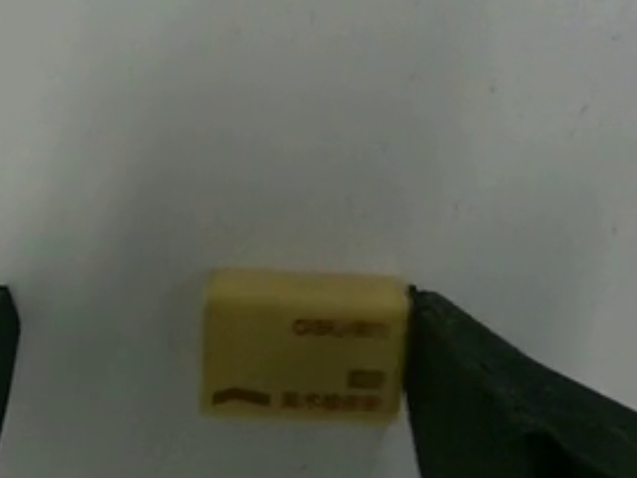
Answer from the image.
Point (320,42) lies at roughly 13.7 cm from the camera.
From where the picture was taken, point (447,263) is about 15.0 cm away.
The camera depth at point (90,12) is 13.3 cm.
The Euclidean distance from point (608,171) to point (357,102) measures 4.1 cm.
Point (357,102) appears at a camera distance of 14.0 cm.
The image puts point (205,152) at a depth of 14.1 cm.
The distance separating point (520,145) and point (205,152) is roughly 4.9 cm.
Relative to the camera, point (520,145) sits at a depth of 14.4 cm.
